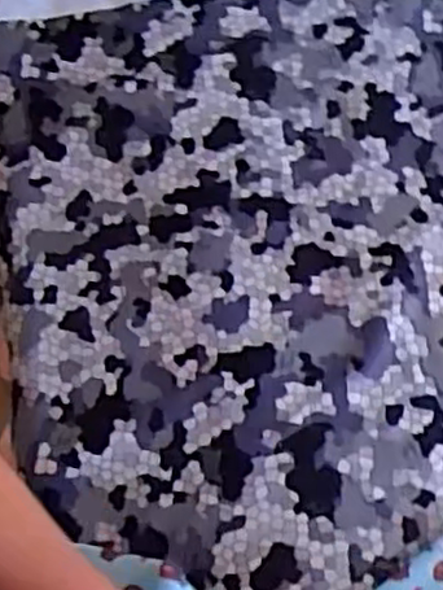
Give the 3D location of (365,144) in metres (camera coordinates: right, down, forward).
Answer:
(0.163, -0.169, 0.985)

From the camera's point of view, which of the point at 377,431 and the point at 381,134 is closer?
the point at 377,431

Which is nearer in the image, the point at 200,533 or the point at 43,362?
the point at 200,533

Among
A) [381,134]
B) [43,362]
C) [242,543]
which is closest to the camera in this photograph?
[242,543]

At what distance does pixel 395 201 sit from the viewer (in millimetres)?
957

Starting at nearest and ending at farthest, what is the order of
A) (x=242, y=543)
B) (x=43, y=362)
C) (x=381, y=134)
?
(x=242, y=543)
(x=43, y=362)
(x=381, y=134)

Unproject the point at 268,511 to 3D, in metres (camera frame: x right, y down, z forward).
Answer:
(0.044, 0.204, 0.803)

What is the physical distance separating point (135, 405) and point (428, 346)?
306mm

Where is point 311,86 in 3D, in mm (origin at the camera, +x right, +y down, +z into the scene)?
(105, -242, 1018)

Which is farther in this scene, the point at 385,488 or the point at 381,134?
the point at 381,134

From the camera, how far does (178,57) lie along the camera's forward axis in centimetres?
103.1

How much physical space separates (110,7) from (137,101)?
0.144m

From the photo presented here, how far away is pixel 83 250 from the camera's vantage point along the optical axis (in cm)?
93.8

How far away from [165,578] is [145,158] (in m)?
0.573

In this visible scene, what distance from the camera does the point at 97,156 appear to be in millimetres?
985

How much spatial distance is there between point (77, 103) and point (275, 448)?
0.463m

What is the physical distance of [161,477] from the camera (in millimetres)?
827

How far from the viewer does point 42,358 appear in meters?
0.884

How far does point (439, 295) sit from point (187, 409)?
293 millimetres

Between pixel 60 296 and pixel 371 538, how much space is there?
1.317 feet

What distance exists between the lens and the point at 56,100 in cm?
101.4

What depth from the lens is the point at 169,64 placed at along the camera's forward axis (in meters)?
1.023

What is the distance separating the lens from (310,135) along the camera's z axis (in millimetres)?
989
